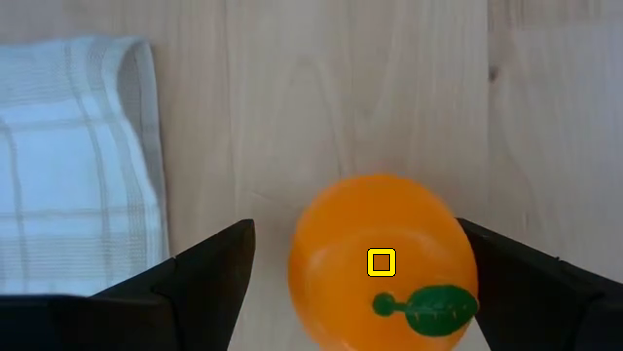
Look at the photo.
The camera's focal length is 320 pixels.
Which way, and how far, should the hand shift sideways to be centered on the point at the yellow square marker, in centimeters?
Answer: Right 0.4cm.
